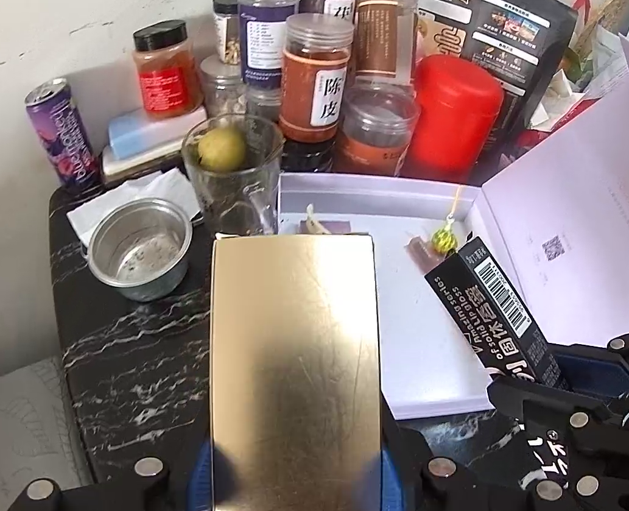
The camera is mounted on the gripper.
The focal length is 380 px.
Compute the depth of point 400,67 in camera coordinates. Roughly is fine. -> Relative to the camera, point 400,67 sits at a depth of 31 centimetres.
Estimate the distance that separates the gold cardboard box at 296,404 and point 244,500. Roughly is fine. -> The gold cardboard box at 296,404 and point 244,500 sit about 3 centimetres from each other.
I need the actual distance from point 349,70 to point 538,179, not the on-screen one. Roughly is fine. -> As the crow flies, point 349,70 to point 538,179 is 21 centimetres.
Do you think point 244,500 or point 75,217 is closer to the camera? -> Of point 244,500 and point 75,217, the camera is closer to point 244,500.
Is point 538,179 nearer the camera than point 345,461, or is it the reverse? -> Of point 538,179 and point 345,461, the one in front from the camera's view is point 345,461.
Tell me how far into the scene the gold cardboard box at 296,404 sits, measured from the camera. Roughly is fine. -> Relative to the camera, the gold cardboard box at 296,404 sits at a depth of 9 centimetres.
